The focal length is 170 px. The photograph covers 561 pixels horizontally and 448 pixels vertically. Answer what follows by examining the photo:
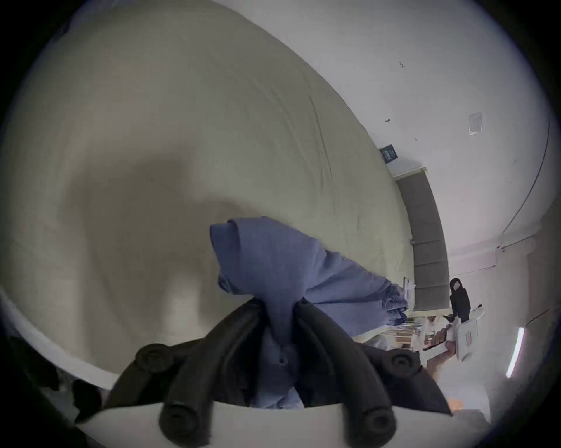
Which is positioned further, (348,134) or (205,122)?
(348,134)

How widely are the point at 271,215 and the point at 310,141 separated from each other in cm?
19.6

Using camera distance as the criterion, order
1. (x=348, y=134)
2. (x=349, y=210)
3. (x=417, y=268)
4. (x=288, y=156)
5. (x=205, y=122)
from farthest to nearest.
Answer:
(x=417, y=268) → (x=348, y=134) → (x=349, y=210) → (x=288, y=156) → (x=205, y=122)

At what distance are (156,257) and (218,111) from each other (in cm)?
18.1

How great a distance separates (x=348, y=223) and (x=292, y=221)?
0.172m

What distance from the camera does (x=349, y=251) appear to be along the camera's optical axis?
31.4 cm

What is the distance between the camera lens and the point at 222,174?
16.0 cm

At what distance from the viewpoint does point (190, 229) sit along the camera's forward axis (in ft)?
0.431

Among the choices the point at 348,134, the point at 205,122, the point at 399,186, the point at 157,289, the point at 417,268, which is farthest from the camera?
the point at 399,186

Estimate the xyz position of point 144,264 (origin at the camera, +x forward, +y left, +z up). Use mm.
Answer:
(100, 108, -31)

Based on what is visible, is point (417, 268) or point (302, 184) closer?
point (302, 184)

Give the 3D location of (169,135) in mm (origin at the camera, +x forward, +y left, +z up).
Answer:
(125, 111, 89)

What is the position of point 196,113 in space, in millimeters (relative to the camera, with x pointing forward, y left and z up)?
(146, 97, 128)

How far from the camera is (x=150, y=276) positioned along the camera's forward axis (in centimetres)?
10.1

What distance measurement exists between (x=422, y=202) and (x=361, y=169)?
0.985m

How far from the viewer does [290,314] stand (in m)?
0.086

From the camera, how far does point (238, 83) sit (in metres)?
0.199

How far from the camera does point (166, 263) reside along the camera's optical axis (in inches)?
4.42

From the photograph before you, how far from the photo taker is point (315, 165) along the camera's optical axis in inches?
11.20

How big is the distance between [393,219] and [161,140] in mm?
899

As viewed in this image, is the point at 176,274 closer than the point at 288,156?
Yes

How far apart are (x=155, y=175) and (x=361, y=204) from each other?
0.440m

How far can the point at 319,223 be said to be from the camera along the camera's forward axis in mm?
259
